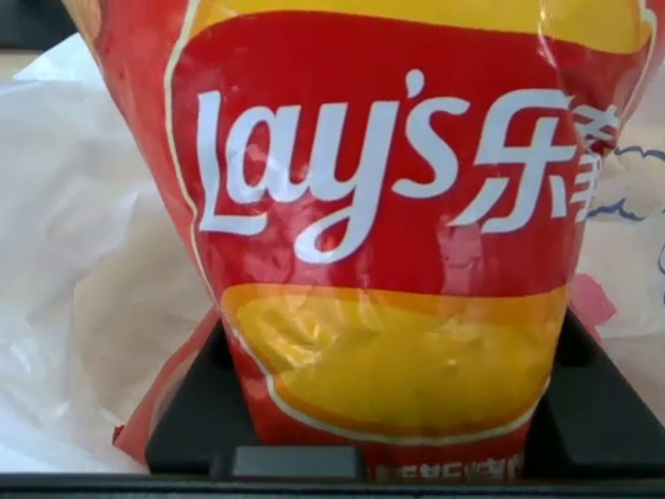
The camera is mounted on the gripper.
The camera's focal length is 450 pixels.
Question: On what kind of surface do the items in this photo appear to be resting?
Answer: Crinkled, whitish sheet-like material

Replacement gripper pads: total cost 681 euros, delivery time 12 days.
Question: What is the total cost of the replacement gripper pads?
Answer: 681 euros

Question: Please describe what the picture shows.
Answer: The picture shows a close view of a shiny red and yellow Lay's package in front of dark gripper parts, with crinkled whitish material behind it.

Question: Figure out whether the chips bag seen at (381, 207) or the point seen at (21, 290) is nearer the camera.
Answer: Pretty sure it's the chips bag.

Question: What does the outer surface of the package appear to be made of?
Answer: Glossy, flexible plastic film

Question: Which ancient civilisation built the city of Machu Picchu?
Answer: The Inca civilisation

